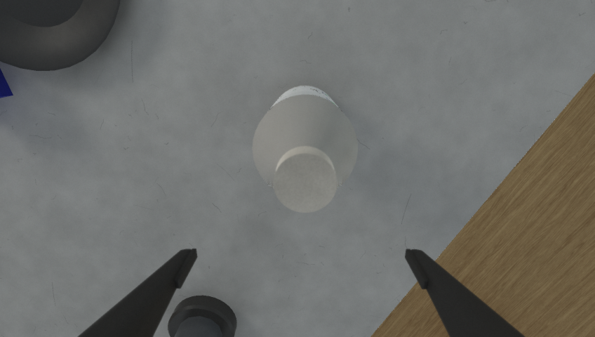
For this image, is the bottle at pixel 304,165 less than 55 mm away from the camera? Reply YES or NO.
NO
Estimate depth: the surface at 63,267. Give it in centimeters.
38.6 cm
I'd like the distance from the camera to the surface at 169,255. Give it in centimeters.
37.7 cm
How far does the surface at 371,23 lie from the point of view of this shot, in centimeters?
28.4 cm
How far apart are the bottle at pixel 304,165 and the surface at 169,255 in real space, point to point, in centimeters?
31.6 cm
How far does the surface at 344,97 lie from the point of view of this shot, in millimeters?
307 mm
